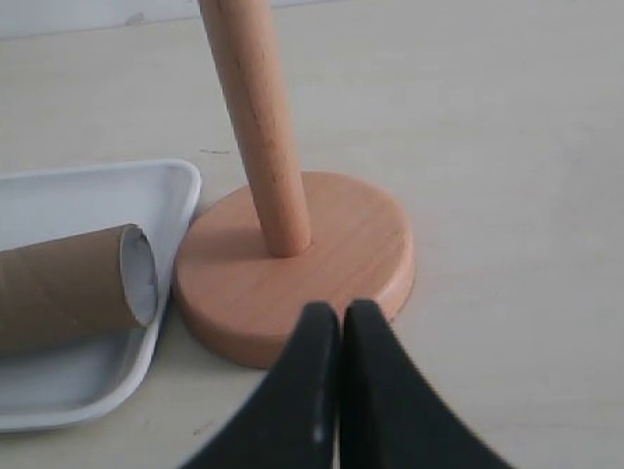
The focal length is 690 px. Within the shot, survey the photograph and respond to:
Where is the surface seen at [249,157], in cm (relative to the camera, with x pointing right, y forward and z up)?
(-2.9, 31.8, 3.6)

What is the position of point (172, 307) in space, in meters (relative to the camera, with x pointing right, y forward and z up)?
(-0.074, 0.377, -0.038)

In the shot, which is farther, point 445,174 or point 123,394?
point 445,174

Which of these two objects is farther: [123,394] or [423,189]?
[423,189]

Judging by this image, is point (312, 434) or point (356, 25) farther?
point (356, 25)

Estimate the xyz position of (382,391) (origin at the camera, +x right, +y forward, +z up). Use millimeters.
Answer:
(9, 89, -20)

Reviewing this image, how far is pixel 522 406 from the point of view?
30.0 centimetres

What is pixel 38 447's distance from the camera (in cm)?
32.8

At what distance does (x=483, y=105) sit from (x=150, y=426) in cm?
30.2

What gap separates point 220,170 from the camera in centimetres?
46.6

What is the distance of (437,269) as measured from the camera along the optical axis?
14.44 inches

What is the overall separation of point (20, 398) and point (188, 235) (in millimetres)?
110

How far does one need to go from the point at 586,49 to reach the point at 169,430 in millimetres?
404

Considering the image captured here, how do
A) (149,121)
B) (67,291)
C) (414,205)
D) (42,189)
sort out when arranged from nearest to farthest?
(67,291) → (414,205) → (42,189) → (149,121)

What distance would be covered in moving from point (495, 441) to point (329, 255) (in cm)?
11.8

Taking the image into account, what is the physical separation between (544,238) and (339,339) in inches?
11.61

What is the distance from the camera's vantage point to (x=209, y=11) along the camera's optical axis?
0.260 metres

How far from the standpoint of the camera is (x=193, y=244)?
1.241 feet

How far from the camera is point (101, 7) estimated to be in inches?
26.10

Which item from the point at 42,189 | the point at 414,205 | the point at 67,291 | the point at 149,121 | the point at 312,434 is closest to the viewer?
the point at 312,434

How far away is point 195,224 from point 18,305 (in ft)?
0.327

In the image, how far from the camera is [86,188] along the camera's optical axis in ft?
1.525

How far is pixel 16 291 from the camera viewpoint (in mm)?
328
